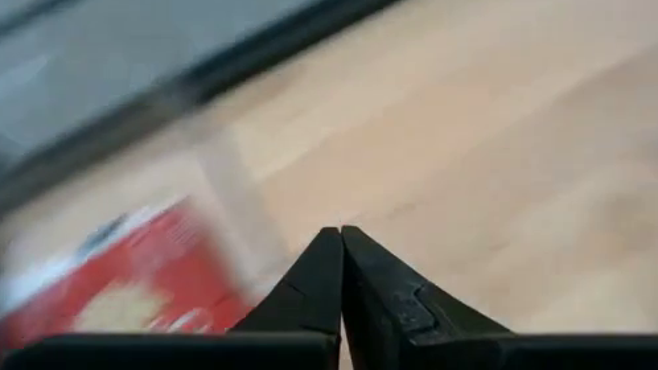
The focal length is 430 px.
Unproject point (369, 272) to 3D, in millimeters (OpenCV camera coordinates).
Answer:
(7, 16, 79)

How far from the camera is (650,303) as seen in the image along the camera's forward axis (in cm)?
23.1

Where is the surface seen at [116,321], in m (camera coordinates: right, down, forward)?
(-0.111, 0.071, 0.217)

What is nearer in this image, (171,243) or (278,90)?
(171,243)

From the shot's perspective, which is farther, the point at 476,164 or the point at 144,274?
the point at 476,164

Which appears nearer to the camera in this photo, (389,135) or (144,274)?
(144,274)

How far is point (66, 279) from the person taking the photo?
235 mm

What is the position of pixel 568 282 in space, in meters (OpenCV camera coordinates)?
(0.127, 0.052, 0.235)

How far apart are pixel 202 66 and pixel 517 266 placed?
216mm

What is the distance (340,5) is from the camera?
0.898 ft

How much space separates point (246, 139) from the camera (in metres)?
0.264

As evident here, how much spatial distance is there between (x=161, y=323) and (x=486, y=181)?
19.5cm

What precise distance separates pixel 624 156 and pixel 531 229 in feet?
0.233

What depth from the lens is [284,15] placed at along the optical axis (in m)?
0.270

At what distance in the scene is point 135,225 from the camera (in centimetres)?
24.2

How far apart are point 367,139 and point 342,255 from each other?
180 mm

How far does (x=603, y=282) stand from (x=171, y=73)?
273 mm

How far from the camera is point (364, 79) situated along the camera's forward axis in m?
0.274

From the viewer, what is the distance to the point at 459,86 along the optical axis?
0.270 meters

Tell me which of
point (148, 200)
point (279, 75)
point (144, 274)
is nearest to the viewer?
point (144, 274)

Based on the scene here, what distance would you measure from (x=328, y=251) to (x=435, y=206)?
171mm

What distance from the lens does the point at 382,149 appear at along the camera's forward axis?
0.260 metres

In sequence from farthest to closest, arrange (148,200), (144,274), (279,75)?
(279,75)
(148,200)
(144,274)
